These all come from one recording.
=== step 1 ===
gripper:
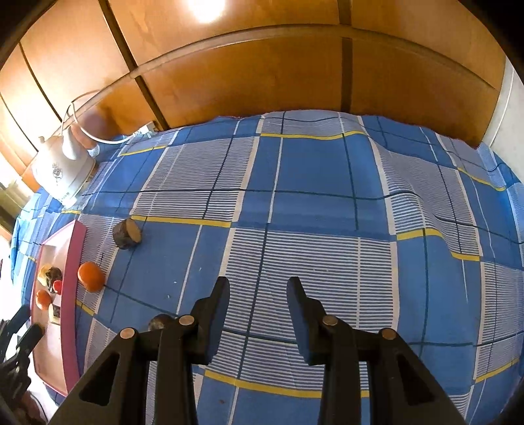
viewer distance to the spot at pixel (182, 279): 200 millimetres.
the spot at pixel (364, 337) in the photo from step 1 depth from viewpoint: 67 millimetres.
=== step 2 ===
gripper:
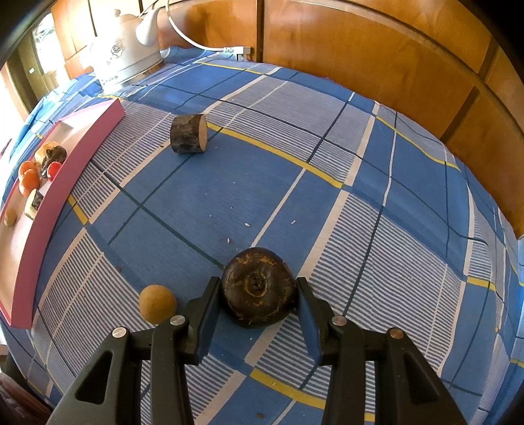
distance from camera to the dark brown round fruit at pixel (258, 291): 102 millimetres.
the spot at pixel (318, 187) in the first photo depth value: 224 millimetres.
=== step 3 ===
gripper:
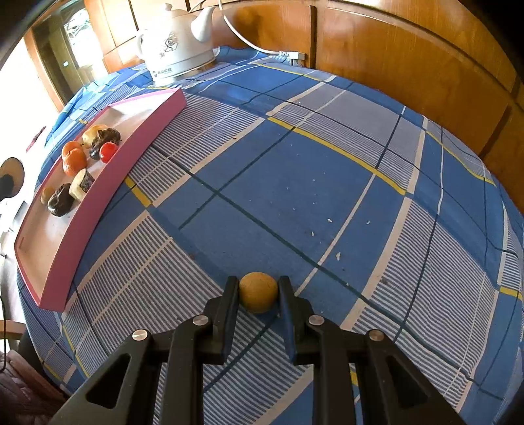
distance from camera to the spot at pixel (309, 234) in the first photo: 198 millimetres.
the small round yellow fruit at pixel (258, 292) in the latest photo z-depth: 106 millimetres.
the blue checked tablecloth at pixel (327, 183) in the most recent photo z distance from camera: 159 millimetres.
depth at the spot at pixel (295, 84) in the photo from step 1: 278 millimetres.
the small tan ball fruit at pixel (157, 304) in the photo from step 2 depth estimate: 98 millimetres.
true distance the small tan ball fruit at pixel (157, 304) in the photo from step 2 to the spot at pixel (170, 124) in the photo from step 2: 191 millimetres.
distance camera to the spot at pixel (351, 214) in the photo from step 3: 144 millimetres.
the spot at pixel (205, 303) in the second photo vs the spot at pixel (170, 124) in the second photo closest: The spot at pixel (205, 303) in the second photo.
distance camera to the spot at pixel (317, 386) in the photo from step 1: 125 millimetres.
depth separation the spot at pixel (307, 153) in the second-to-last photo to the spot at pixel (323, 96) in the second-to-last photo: 50 millimetres.
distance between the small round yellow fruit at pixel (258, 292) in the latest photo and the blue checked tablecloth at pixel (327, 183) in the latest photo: 107 millimetres.
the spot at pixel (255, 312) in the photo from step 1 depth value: 170 millimetres.
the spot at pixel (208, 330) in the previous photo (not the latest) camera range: 82 millimetres.
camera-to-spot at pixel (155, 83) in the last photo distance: 313 millimetres.
